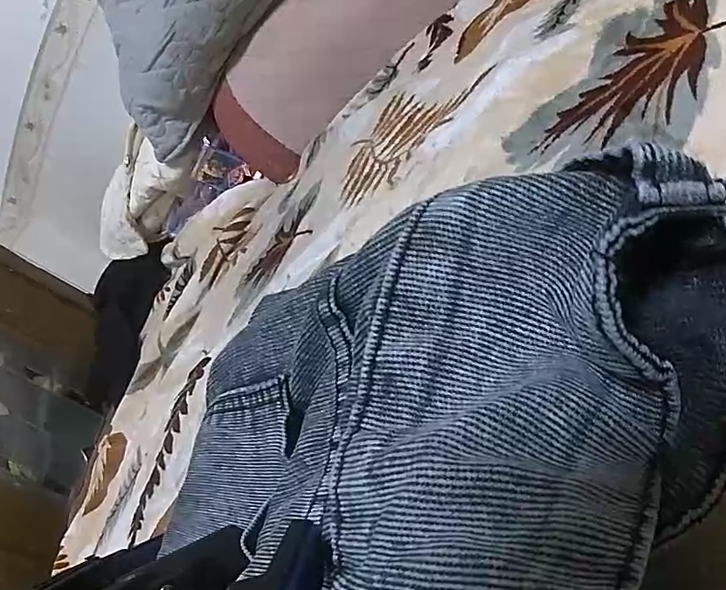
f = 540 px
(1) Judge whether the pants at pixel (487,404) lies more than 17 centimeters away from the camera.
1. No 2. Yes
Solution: 1
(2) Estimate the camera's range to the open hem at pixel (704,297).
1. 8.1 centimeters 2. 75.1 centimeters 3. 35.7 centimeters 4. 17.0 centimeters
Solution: 1
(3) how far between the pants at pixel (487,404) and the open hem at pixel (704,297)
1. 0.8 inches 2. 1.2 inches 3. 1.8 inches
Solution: 3
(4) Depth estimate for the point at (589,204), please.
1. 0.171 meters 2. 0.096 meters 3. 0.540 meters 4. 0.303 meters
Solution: 2
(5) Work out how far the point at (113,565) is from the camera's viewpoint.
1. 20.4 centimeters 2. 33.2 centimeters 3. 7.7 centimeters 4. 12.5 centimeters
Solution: 1
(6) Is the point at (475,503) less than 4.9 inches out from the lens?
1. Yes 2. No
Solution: 1
